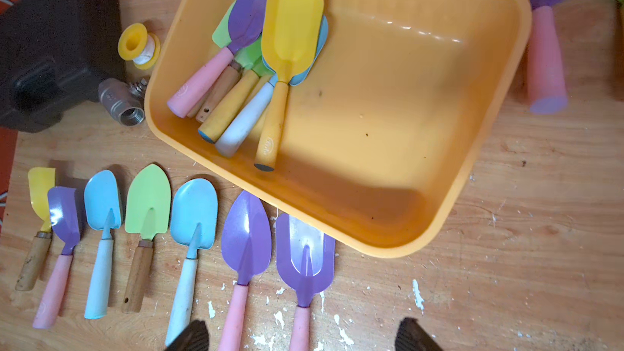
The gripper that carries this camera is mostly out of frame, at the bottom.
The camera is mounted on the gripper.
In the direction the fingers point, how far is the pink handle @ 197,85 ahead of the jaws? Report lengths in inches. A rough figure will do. 11 in
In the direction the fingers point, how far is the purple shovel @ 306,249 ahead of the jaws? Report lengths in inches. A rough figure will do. 7 in
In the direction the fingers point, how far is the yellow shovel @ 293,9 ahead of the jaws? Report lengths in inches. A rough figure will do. 12 in
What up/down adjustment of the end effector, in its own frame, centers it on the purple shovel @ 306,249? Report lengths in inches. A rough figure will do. 4 in down
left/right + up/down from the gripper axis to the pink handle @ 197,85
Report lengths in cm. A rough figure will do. 14 cm left, then 5 cm up
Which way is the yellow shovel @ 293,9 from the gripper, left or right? left
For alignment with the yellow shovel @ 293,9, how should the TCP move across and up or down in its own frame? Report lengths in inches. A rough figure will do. 1 in left, then 5 in up
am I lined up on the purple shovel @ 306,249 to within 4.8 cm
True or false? false
